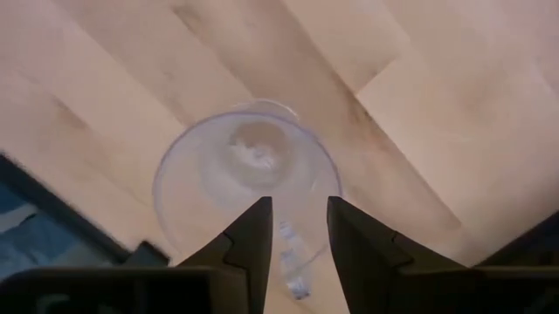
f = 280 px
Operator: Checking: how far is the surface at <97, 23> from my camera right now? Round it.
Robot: 7 inches.
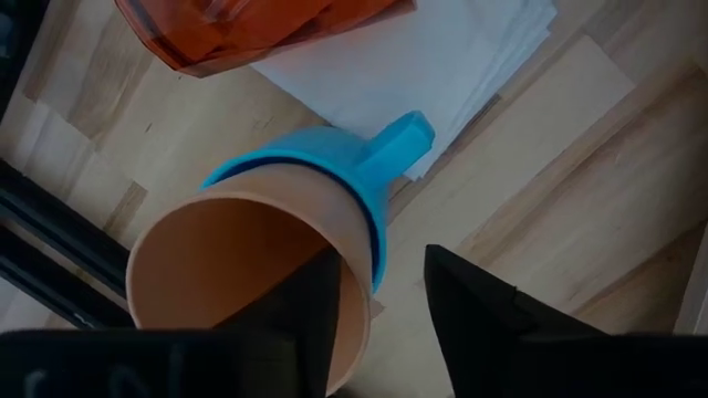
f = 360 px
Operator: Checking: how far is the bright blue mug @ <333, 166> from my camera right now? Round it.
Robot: 6 inches.
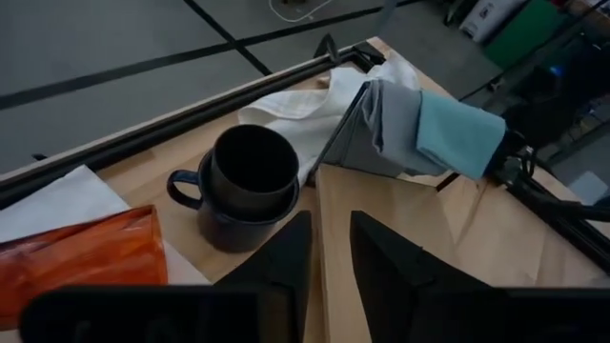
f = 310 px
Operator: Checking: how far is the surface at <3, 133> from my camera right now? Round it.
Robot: 50 inches.
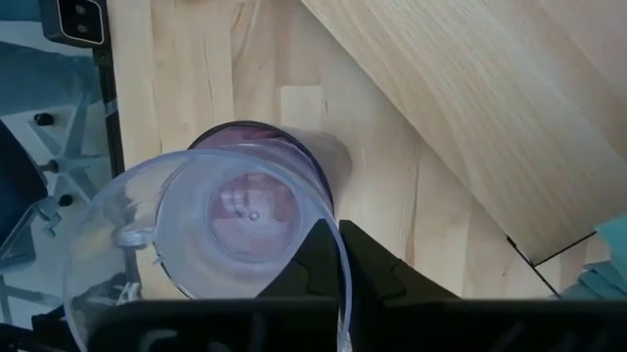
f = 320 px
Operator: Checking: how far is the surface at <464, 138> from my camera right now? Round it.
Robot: 9 inches.
